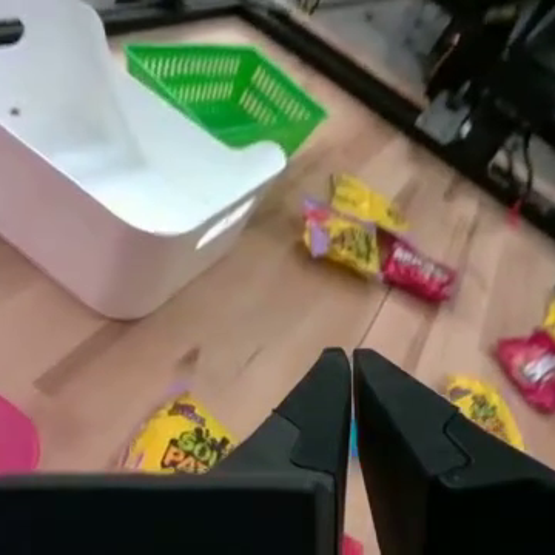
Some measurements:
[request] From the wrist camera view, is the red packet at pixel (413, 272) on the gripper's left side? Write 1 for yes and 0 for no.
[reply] 0
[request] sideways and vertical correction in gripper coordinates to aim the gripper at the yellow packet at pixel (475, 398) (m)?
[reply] Right 0.11 m; down 0.15 m
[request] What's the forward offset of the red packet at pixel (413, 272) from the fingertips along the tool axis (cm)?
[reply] 31 cm
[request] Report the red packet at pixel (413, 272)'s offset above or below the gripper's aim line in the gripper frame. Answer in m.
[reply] Down 0.08 m
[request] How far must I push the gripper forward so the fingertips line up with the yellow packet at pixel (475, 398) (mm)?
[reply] 213 mm
